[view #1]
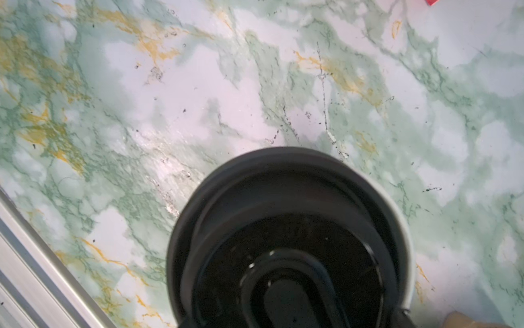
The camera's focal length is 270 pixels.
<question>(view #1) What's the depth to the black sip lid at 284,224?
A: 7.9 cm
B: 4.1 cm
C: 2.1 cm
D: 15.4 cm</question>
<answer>A</answer>
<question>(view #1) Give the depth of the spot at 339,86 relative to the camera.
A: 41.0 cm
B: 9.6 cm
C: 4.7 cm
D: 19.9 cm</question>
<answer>D</answer>
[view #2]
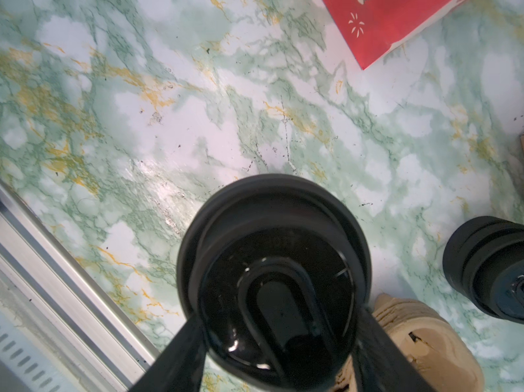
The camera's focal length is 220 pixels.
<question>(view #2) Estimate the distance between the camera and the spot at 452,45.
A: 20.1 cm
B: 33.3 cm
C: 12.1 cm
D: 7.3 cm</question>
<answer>A</answer>
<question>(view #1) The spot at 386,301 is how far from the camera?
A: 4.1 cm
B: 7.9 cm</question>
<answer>B</answer>
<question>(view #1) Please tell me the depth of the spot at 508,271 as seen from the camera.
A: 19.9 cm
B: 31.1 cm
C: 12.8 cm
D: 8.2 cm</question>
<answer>A</answer>
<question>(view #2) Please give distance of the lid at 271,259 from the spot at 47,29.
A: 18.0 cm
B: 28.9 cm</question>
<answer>B</answer>
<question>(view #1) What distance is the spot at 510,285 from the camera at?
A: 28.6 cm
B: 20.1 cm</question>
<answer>B</answer>
